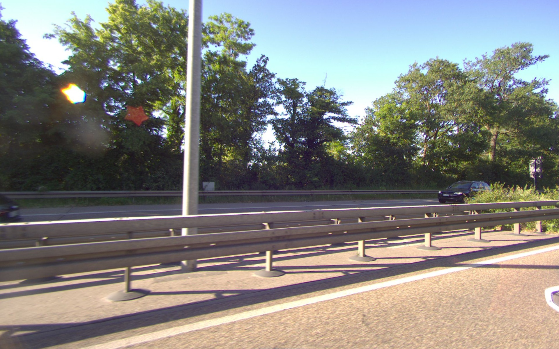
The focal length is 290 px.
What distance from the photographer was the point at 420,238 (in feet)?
24.8

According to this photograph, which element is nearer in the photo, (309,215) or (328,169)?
(309,215)

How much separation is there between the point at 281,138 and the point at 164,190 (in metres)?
11.5

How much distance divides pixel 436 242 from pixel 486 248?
105 centimetres

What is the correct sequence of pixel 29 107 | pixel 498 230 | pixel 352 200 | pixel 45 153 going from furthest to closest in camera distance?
pixel 352 200
pixel 45 153
pixel 29 107
pixel 498 230

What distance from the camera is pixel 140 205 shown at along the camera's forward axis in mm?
14299

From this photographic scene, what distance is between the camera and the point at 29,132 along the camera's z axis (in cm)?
1474

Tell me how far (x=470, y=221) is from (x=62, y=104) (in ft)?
60.6

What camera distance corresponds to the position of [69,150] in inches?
651

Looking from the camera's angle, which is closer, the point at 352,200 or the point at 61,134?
the point at 61,134

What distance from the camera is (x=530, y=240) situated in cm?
708

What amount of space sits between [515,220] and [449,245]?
524cm

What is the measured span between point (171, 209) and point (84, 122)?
306 inches

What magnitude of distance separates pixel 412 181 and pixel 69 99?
30757mm

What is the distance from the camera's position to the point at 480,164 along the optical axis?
38.1m

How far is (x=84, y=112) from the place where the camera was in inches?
634

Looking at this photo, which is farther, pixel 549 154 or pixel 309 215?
pixel 549 154

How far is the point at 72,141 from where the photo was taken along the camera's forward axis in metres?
16.7

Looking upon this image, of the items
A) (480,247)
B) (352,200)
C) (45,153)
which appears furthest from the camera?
(352,200)

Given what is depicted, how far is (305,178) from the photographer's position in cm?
2529

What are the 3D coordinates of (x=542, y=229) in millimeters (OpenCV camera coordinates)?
(8026, 1564, 8830)

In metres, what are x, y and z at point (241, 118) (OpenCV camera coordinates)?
(-3.12, -4.33, 22.33)

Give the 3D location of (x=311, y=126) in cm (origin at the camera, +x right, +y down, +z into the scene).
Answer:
(270, -445, 2632)
